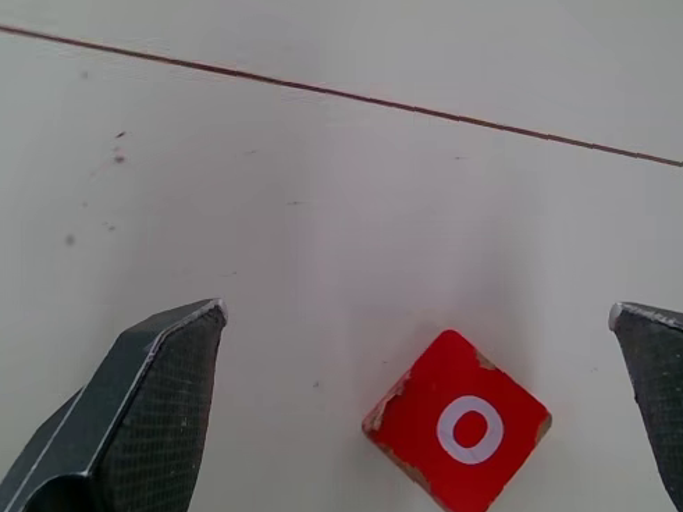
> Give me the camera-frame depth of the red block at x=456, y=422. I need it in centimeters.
12.1 cm
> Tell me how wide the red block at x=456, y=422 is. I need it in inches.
1.2 in
